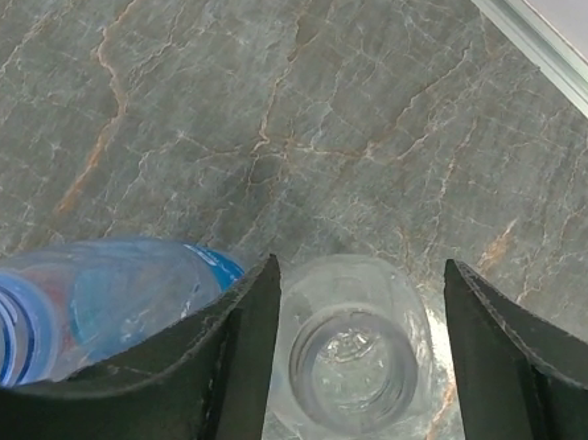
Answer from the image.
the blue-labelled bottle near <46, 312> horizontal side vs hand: left
